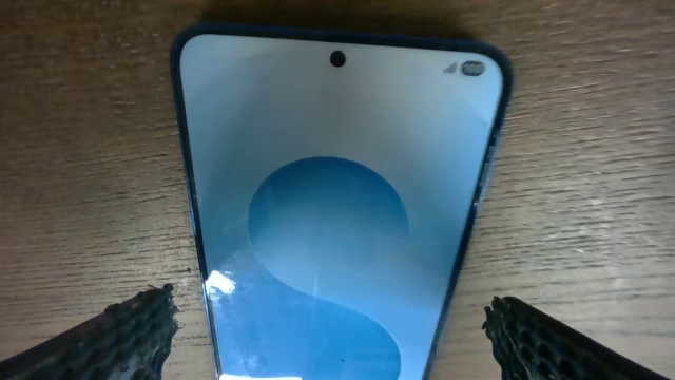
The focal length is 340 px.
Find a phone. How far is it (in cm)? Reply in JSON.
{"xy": [341, 122], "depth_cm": 8.8}
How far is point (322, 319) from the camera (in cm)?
11.7
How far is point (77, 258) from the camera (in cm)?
12.5
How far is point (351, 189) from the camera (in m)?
0.10
